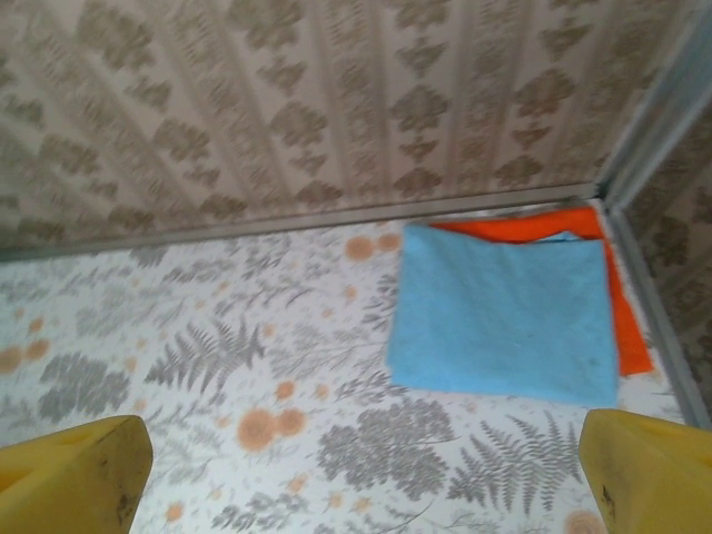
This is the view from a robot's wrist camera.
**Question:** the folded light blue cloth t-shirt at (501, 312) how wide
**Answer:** about 9.5 in

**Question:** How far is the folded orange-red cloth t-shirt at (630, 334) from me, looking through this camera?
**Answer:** about 19.3 in

